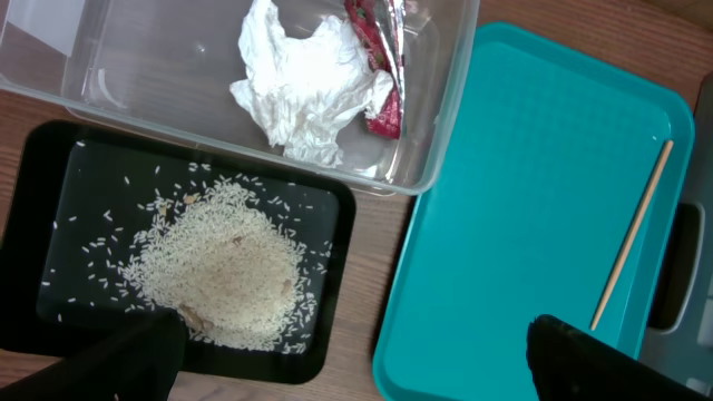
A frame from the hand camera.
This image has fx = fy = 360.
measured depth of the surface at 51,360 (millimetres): 314
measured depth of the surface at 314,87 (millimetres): 329
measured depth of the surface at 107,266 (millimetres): 327
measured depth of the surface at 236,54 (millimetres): 342
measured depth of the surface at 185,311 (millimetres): 339
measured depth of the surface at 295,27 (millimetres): 351
